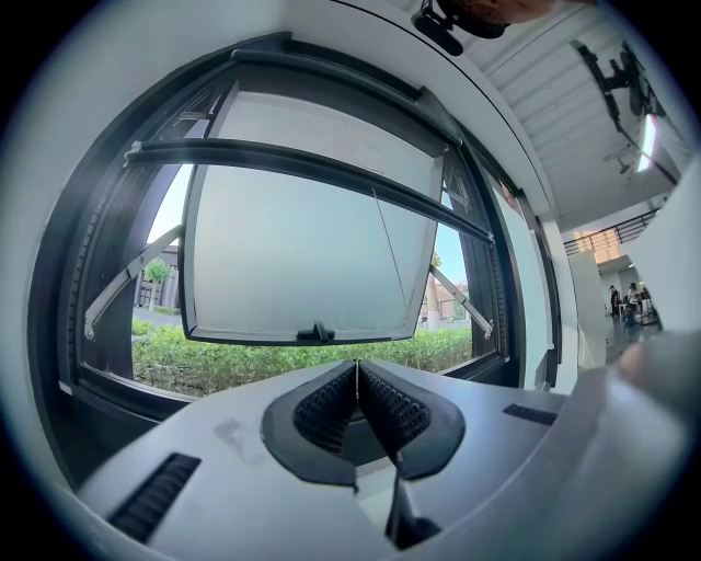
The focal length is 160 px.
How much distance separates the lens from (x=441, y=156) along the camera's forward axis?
0.527 meters

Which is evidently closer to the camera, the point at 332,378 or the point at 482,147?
the point at 332,378

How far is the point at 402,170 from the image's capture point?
52.2cm

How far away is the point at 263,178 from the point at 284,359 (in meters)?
1.038

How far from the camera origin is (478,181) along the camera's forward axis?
43.2 centimetres

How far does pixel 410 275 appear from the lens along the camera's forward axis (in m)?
0.610

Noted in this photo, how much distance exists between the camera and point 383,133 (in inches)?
18.36

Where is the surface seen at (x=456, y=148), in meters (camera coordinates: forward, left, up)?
(0.472, -0.389, 0.501)

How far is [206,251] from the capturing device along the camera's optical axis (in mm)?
346

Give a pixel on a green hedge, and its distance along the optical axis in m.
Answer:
(220,362), 0.829 m

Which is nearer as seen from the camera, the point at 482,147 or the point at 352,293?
the point at 352,293

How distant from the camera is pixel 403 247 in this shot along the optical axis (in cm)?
57.7

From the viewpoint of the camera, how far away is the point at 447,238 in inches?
21.84

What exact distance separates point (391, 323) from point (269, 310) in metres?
0.426

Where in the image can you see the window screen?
(318, 167)

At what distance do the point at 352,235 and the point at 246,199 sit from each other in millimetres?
312

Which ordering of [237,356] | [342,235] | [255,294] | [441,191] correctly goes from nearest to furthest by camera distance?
[255,294] → [342,235] → [441,191] → [237,356]

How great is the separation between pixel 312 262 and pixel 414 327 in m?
0.465

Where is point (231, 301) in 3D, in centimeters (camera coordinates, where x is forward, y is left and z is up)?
(39.3, 33.5, -6.0)
